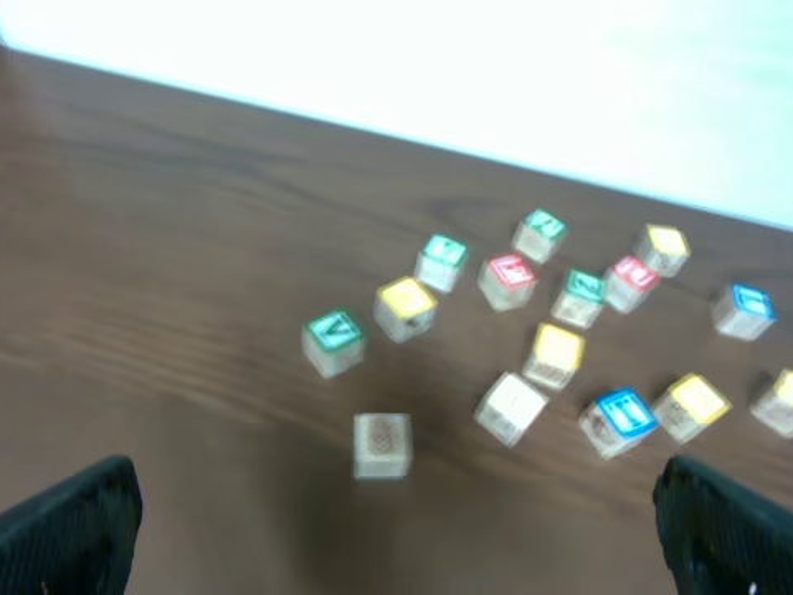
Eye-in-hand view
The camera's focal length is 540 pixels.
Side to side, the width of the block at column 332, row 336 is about 4.4 centimetres.
